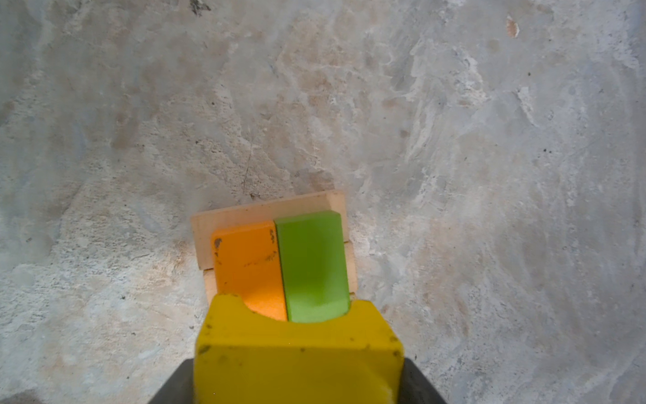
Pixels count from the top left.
In three-dimensional space, how far apart are the yellow block near (294,376) and the orange block near (249,266)? [millimetres]
Answer: 57 mm
Tell me the distance between the camera and the orange block near (249,266). [millimetres]
Answer: 130 mm
distance from camera to the spot at (466,247)? [millimetres]
Answer: 192 mm
